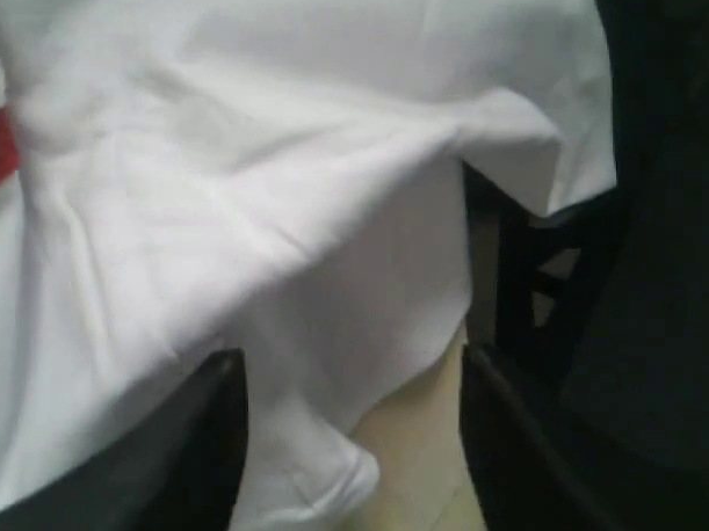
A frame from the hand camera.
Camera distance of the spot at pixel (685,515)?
That's 6.3 cm.
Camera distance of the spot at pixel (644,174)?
That's 27.5 cm.
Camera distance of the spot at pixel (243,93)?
That's 16.2 cm.
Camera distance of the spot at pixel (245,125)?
That's 15.6 cm.
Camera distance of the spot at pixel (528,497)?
That's 8.5 cm.
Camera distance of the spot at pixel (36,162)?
That's 15.1 cm.
